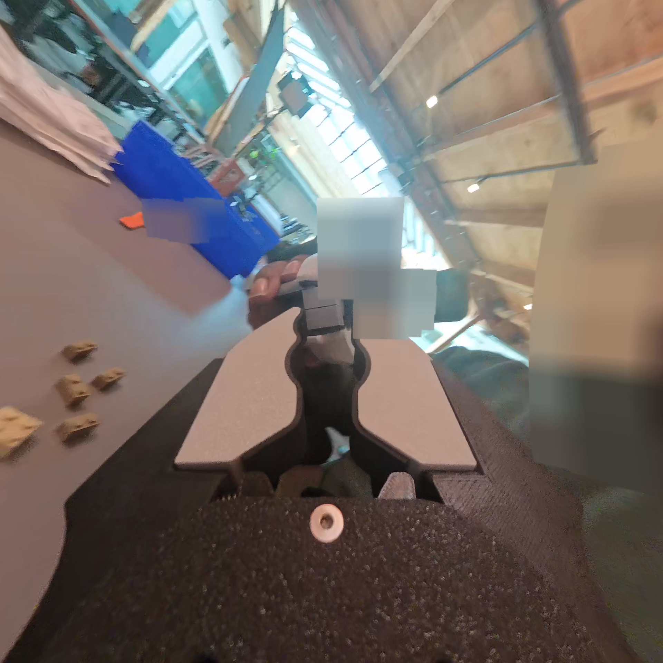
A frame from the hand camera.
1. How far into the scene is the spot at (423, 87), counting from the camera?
353.5 centimeters
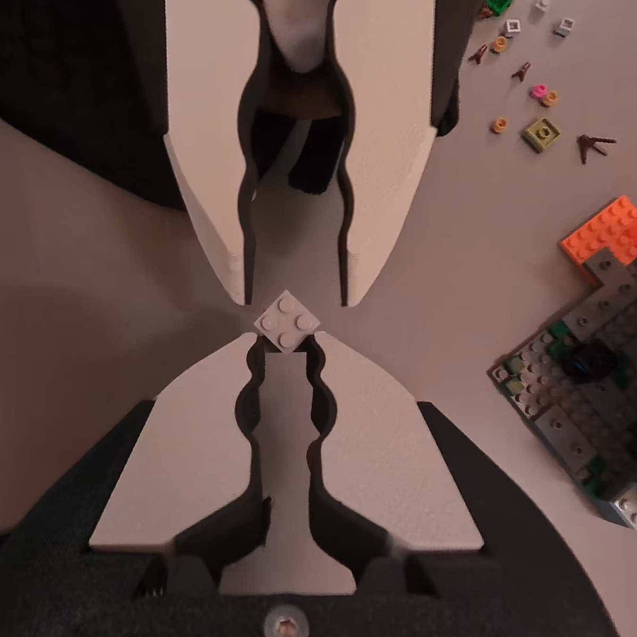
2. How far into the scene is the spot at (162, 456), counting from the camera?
7.4 centimeters
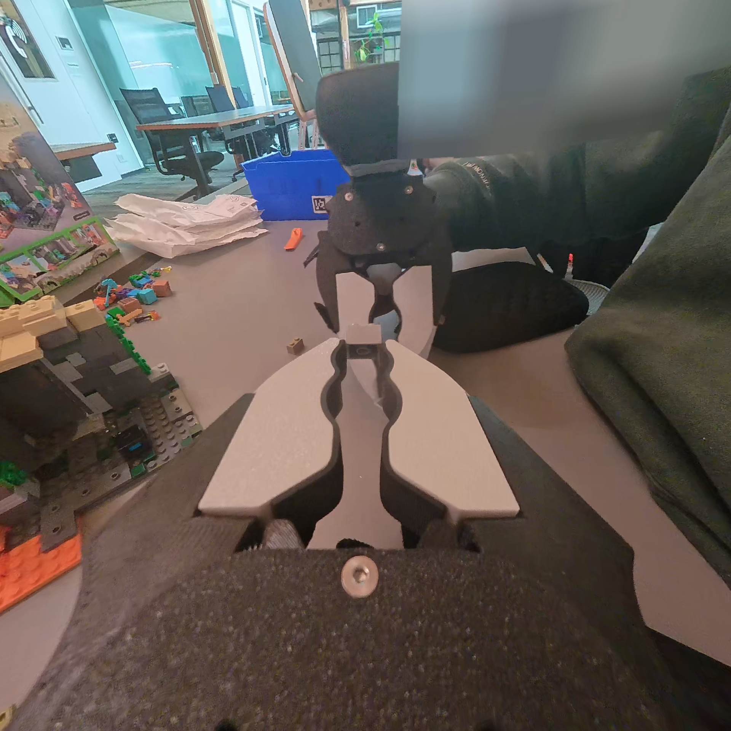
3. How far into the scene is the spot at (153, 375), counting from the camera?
26.2 centimeters
